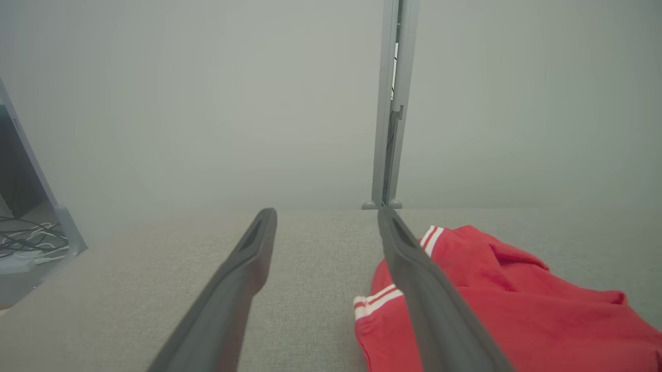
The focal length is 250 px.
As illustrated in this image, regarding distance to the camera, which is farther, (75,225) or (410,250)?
(75,225)

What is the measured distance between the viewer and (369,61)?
0.58m

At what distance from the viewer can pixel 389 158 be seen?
27.17 inches

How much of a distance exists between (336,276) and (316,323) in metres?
0.06

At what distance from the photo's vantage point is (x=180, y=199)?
2.415 ft

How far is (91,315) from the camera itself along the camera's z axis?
0.24m

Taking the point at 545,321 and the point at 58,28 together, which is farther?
the point at 58,28

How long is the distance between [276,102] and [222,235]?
1.239 ft

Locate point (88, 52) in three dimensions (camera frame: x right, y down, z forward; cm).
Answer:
(-57.3, -34.6, 56.3)

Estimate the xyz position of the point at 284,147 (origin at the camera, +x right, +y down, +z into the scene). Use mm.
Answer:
(-122, -133, 665)

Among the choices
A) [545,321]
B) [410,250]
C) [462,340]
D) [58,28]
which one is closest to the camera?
[462,340]

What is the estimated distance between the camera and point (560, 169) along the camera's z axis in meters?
0.69

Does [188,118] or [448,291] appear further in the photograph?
[188,118]

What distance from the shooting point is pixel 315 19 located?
1.773 feet

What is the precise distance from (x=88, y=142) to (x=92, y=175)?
101mm

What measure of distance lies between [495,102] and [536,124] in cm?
13.4

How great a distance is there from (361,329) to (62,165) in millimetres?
951

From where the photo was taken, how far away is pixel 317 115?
0.63 metres

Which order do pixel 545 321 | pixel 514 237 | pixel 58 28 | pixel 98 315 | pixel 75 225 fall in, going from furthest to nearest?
pixel 75 225 > pixel 58 28 > pixel 514 237 > pixel 98 315 > pixel 545 321

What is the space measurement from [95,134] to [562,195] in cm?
132.3

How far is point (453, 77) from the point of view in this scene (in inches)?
23.36

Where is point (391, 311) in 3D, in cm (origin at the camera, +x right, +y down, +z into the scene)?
(4.8, 9.1, 20.1)

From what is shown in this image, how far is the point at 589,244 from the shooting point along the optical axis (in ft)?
1.08
